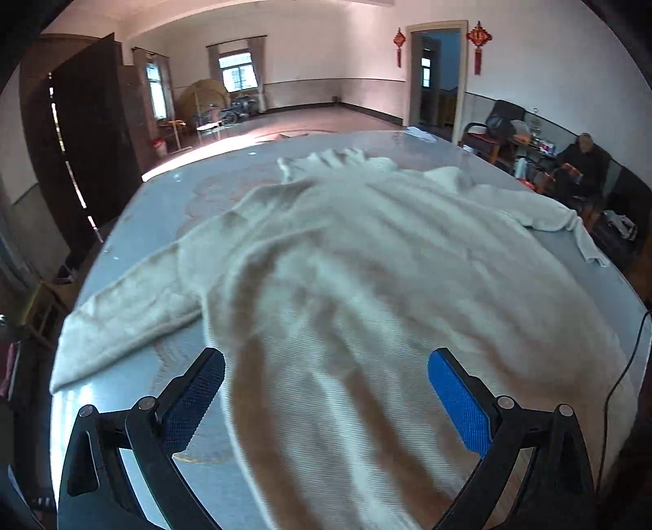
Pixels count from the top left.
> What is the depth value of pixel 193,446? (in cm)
It's about 12.6 cm away.
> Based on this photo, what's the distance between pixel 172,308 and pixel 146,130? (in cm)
~519.3 cm
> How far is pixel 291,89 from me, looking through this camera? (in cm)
It's 521.9 cm away.
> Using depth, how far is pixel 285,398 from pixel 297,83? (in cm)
That's roughly 716.5 cm.
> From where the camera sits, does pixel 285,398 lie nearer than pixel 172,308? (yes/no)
Yes
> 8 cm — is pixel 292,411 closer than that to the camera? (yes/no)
No
